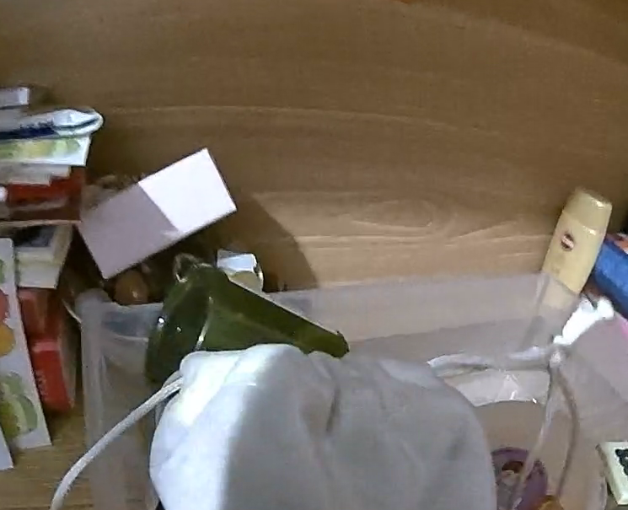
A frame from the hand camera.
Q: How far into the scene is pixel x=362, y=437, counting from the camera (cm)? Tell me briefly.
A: From where the picture was taken, pixel x=362, y=437 is about 7.7 cm away.
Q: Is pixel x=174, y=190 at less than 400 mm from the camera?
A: yep
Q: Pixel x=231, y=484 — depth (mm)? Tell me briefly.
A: The distance from the camera to pixel x=231, y=484 is 68 mm.
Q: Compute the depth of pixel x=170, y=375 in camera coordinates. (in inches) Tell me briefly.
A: Pixel x=170, y=375 has a depth from the camera of 5.5 in.
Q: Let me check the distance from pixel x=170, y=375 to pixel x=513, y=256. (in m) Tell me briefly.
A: Measured point to point, pixel x=170, y=375 and pixel x=513, y=256 are 0.351 m apart.
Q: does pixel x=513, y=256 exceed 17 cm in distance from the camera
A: yep
